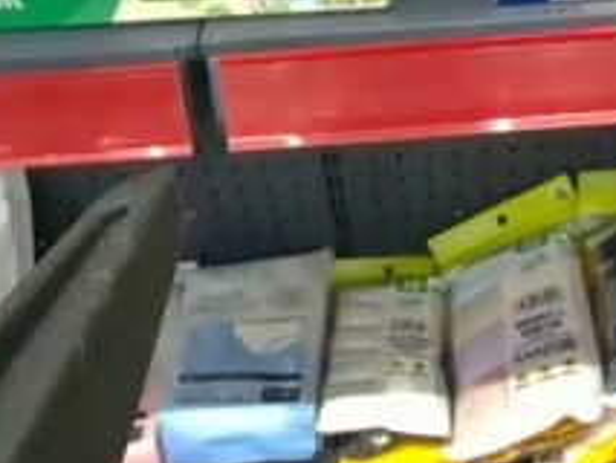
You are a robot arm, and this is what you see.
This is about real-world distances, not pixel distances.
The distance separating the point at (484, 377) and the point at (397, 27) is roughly three hundred seventy-four millimetres.
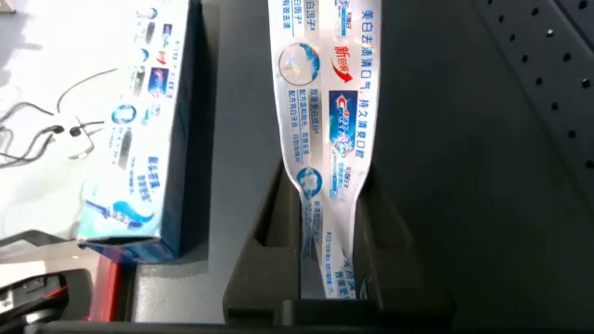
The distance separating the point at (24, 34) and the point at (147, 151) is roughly one thousand seven hundred twenty-nine millimetres.
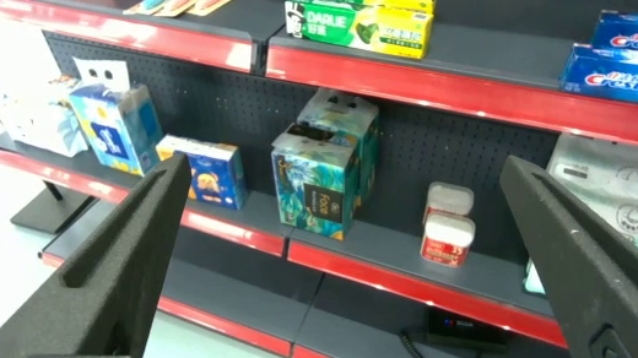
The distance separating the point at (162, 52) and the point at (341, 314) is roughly seven hundred thirty-one millimetres.
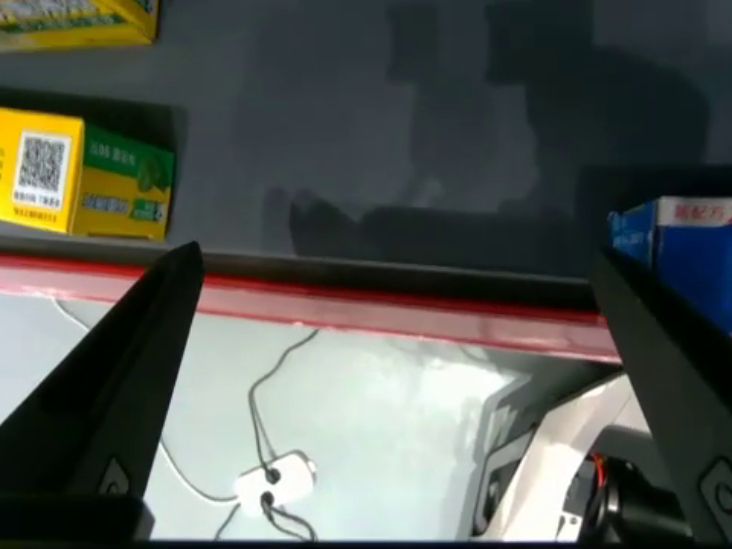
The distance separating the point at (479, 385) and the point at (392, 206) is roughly eight hundred seventy-five millimetres.
